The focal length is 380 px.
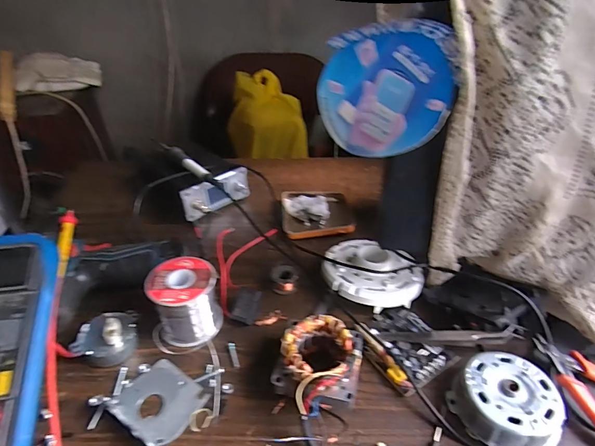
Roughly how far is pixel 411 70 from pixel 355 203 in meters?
0.31

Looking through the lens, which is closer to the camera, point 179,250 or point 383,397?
point 383,397

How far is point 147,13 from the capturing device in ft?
3.71

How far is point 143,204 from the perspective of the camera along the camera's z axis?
1.744 ft

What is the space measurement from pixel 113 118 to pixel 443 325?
141.9 centimetres

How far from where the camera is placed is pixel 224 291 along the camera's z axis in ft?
1.46

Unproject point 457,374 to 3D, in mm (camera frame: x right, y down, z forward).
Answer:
(150, 142, 358)

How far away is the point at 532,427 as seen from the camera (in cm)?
30.4

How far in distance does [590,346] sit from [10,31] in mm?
1580

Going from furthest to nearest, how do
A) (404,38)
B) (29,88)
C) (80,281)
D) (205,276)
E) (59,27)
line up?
(59,27), (29,88), (80,281), (205,276), (404,38)

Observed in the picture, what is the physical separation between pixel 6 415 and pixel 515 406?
0.40 m

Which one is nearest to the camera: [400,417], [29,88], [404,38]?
[404,38]

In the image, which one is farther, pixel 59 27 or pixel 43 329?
pixel 59 27

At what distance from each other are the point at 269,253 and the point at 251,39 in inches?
40.23

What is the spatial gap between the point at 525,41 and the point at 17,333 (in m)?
0.45

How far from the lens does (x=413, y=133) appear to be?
29.1 cm

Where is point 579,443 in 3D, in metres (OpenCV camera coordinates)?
(0.234, 0.184, 0.318)

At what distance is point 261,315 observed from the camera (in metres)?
0.41

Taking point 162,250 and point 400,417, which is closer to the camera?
point 400,417

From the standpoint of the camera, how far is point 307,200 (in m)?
0.58

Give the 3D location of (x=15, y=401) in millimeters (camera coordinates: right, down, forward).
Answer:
(-218, 138, 296)

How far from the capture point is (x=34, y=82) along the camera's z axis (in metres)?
1.09

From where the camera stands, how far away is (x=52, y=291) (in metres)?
0.36
